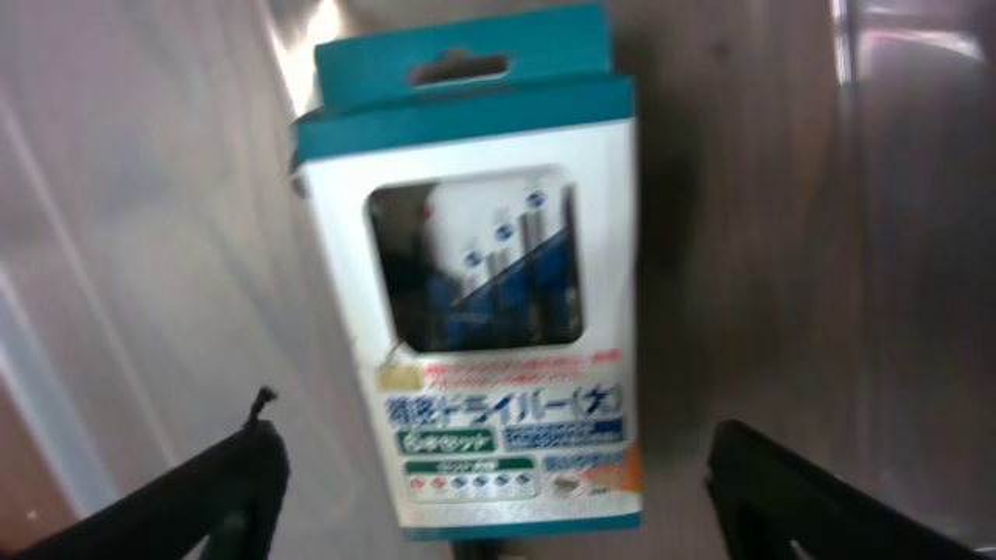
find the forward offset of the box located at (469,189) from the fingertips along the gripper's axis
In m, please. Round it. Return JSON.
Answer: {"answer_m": 0.04}
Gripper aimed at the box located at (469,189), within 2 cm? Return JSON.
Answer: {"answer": false}
